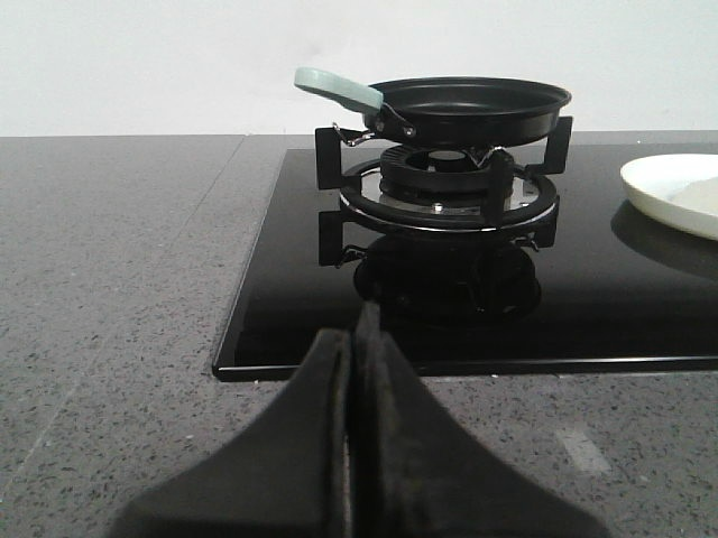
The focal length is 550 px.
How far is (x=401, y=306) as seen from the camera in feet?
0.99

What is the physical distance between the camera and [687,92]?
2.355 ft

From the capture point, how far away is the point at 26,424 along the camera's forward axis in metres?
0.23

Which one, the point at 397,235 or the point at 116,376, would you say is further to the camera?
the point at 397,235

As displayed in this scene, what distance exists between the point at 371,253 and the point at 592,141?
17.26 inches

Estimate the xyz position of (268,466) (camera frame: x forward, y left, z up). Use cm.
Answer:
(6.2, 1.0, -2.5)

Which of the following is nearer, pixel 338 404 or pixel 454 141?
pixel 338 404

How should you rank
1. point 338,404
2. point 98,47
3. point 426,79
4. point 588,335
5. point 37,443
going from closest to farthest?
point 338,404, point 37,443, point 588,335, point 426,79, point 98,47

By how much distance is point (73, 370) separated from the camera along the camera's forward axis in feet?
0.85

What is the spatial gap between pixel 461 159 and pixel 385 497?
0.36 metres

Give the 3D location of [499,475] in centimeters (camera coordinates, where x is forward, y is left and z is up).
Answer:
(6.4, -1.6, -2.7)

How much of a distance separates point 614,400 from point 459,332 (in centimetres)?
7.5

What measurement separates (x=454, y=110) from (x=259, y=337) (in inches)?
12.29

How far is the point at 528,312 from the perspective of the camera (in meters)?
0.29

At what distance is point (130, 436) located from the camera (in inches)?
8.57

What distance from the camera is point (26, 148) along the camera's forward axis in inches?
25.65

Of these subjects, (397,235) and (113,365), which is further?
(397,235)

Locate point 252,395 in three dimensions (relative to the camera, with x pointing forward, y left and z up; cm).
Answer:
(24.0, 4.7, -6.6)

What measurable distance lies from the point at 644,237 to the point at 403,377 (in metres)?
0.36

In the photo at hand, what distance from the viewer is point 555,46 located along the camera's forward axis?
0.69 meters

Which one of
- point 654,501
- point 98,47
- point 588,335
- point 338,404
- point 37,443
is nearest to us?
point 338,404

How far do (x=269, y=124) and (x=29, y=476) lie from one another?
1.868 feet

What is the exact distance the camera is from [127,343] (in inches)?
10.95
